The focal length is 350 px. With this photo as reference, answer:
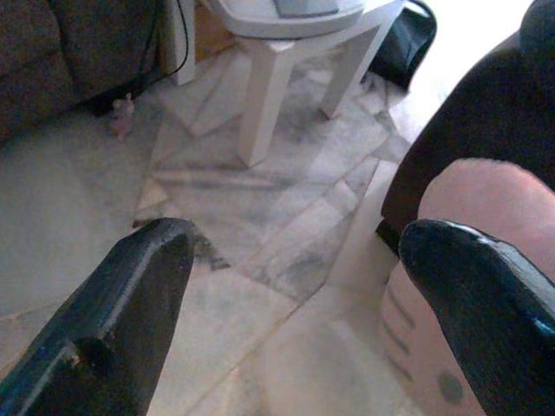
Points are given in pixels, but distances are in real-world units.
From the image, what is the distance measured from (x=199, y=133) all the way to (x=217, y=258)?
1.037ft

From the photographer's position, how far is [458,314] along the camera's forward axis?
0.259 feet

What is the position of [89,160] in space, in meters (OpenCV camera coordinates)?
(-0.425, -0.108, 0.788)

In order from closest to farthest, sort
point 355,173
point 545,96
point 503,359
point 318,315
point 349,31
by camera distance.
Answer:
1. point 503,359
2. point 545,96
3. point 349,31
4. point 318,315
5. point 355,173

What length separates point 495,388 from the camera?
6.7 centimetres

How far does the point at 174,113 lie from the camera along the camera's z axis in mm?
855

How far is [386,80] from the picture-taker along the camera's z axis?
3.516ft

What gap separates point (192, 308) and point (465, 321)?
25.30 inches

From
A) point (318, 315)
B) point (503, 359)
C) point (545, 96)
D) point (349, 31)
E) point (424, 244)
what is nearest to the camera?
point (503, 359)

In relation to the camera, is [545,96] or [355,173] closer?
[545,96]

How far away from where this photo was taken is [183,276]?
9.5cm

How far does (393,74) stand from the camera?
104.9 centimetres

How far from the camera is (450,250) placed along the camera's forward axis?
8.2 cm

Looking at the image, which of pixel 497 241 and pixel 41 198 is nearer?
pixel 497 241

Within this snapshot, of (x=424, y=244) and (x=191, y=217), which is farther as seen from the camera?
(x=191, y=217)

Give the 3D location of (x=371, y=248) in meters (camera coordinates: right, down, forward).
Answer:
(0.218, 0.093, 0.817)

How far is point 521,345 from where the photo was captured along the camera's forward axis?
6.0cm

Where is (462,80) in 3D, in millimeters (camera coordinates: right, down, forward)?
(246, -171, 462)

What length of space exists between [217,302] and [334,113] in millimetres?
561

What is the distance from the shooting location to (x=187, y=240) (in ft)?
0.319

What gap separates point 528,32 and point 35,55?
0.666 meters

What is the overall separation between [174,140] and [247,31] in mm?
426

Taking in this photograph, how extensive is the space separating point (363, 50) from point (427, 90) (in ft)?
1.498
